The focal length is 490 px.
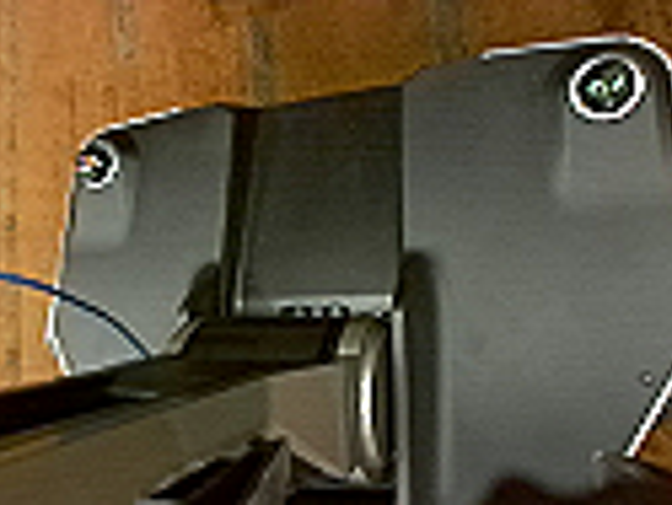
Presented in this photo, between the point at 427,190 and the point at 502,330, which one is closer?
the point at 502,330

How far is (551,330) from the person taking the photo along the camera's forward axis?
1.190ft

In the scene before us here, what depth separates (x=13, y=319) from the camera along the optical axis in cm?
98.2

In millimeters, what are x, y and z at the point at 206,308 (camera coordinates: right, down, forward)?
(-123, 55, 481)

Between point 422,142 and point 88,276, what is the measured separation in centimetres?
39.3

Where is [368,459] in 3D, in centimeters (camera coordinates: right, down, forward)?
(2.2, 14.1, 32.9)

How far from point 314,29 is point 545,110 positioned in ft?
1.673

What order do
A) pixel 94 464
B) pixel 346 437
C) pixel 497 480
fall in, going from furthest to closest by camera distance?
1. pixel 497 480
2. pixel 346 437
3. pixel 94 464

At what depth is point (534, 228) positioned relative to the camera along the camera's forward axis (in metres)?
0.382

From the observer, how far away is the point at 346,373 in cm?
32.1

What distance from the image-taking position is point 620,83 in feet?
1.191

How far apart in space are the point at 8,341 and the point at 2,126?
43.4cm

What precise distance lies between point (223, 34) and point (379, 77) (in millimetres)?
303

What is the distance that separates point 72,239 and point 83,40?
592 millimetres

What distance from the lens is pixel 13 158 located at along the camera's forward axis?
40.27 inches

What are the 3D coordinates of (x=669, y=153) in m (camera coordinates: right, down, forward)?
(0.257, -0.077, 0.355)

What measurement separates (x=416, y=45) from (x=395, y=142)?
328mm

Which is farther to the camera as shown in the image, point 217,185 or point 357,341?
point 217,185

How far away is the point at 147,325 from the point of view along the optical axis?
20.12 inches

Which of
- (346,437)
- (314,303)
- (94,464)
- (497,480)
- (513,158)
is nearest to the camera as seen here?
(94,464)

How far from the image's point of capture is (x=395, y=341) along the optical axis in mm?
363

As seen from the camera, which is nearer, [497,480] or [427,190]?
[497,480]

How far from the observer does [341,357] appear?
0.329 metres
